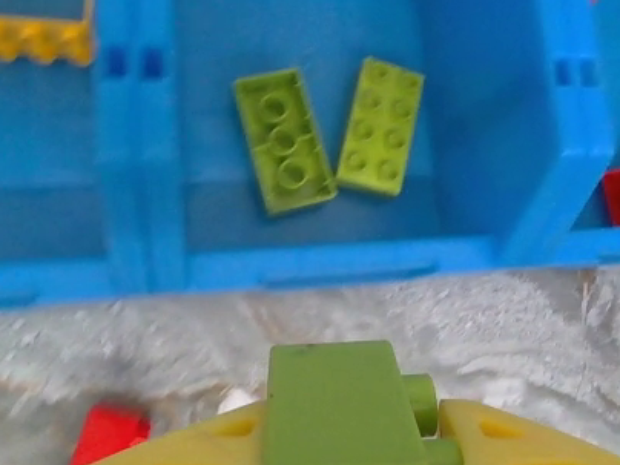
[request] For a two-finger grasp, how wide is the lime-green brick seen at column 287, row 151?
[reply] 3.2cm.
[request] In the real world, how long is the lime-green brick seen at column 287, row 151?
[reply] 6.4cm.
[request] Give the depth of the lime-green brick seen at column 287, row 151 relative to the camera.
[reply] 27.4cm.
